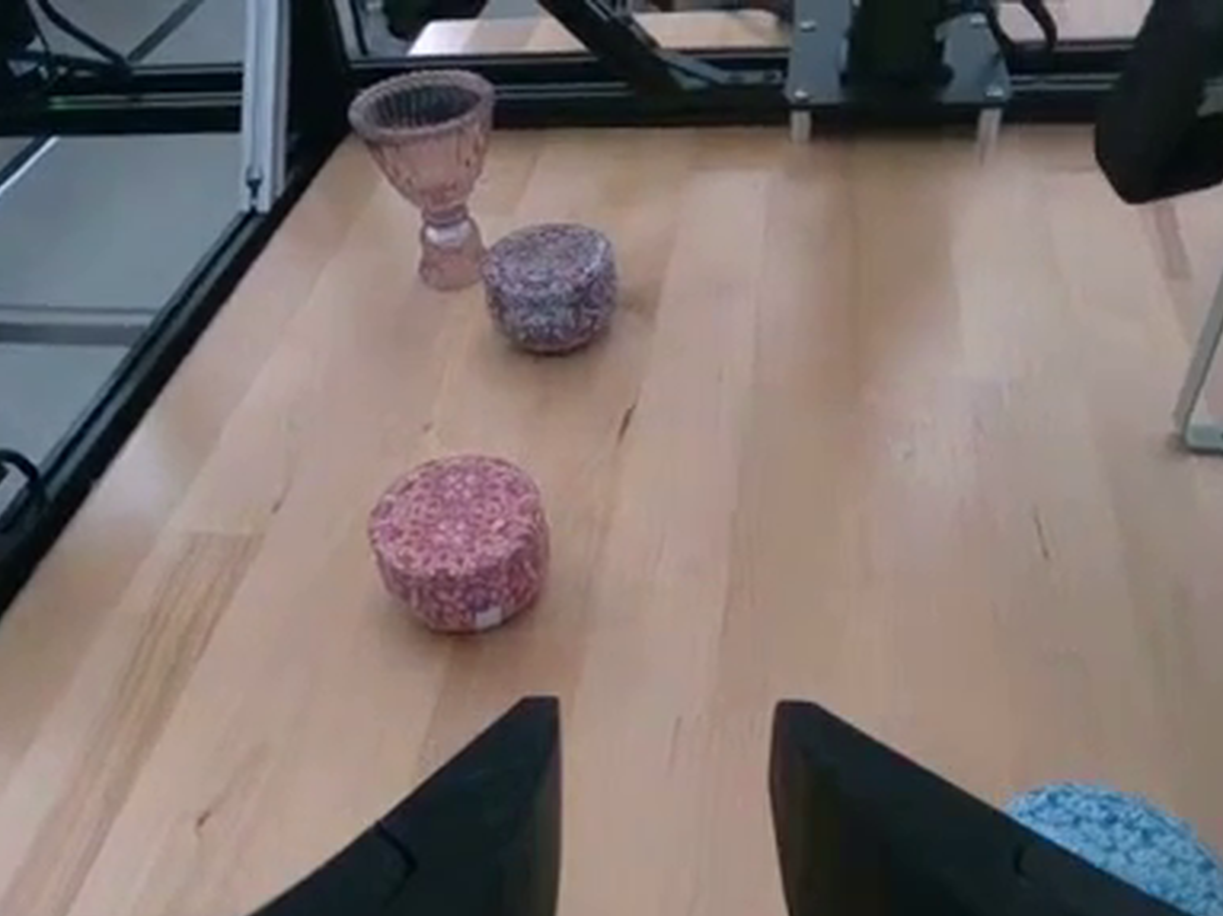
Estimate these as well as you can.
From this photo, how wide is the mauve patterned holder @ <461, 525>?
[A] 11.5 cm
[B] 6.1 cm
B
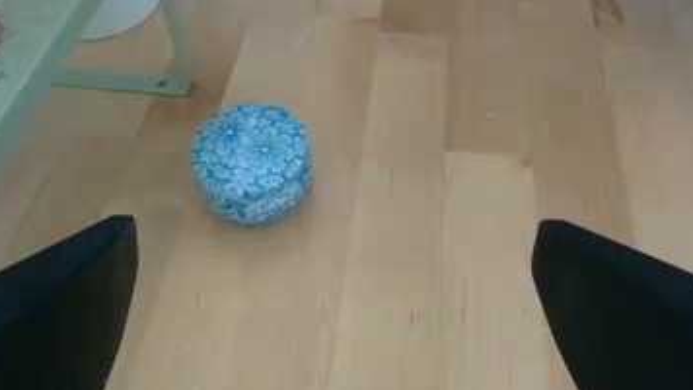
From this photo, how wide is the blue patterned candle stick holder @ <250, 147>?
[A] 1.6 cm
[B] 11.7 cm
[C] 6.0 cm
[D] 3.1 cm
C
